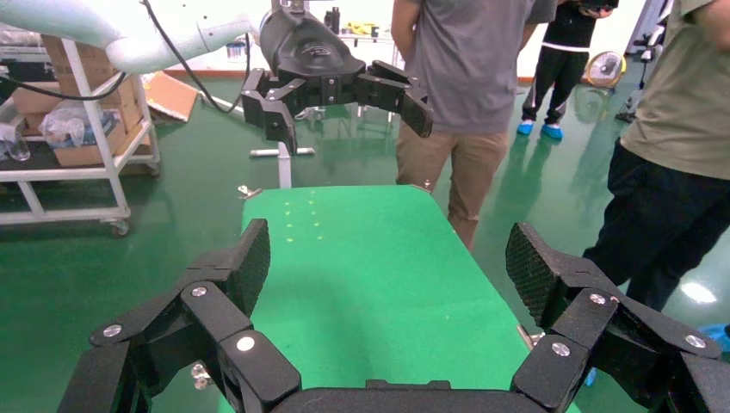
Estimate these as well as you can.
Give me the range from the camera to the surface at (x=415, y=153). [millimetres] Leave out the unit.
1304
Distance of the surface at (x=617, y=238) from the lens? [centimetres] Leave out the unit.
125.1
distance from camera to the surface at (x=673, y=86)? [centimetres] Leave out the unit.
100.6
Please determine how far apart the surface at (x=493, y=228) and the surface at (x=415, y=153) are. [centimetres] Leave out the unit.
129.2
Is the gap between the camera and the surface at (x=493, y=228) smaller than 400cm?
Yep
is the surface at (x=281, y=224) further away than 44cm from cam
Yep
